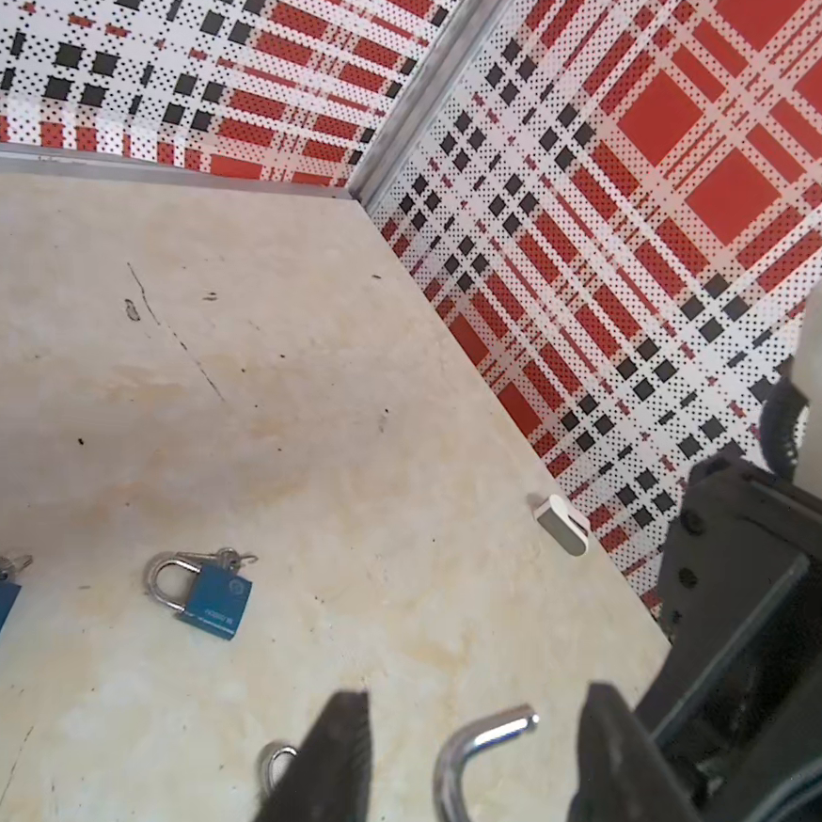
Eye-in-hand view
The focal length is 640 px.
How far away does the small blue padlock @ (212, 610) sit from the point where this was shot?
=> 39.7 centimetres
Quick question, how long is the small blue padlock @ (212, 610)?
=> 6.4 centimetres
